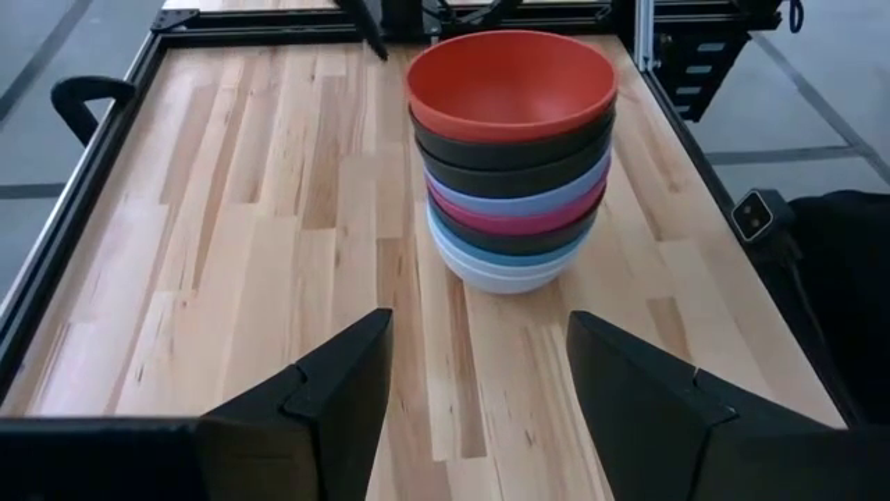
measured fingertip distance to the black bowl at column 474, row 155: 202 millimeters
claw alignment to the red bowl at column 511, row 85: right: 39 millimeters / up: 60 millimeters
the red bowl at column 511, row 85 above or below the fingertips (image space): above
